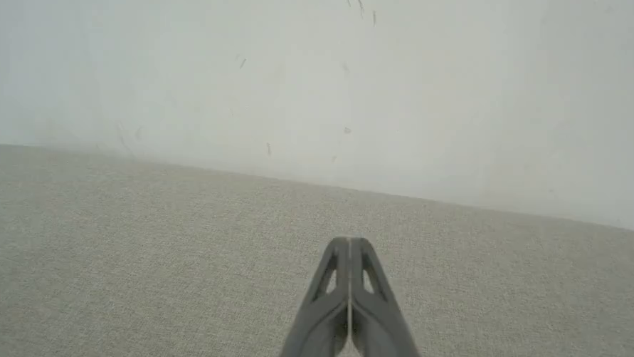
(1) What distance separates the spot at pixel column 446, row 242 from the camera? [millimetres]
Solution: It's roughly 346 mm from the lens.
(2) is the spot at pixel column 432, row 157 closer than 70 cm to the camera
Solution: yes
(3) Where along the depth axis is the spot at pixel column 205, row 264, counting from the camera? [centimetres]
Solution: Approximately 31 cm.
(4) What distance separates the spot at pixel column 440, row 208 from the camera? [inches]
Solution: Looks like 17 in.
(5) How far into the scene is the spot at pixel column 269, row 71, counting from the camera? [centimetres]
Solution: It's roughly 53 cm from the lens.
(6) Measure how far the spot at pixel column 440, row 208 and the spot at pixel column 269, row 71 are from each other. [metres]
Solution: Approximately 0.30 m.
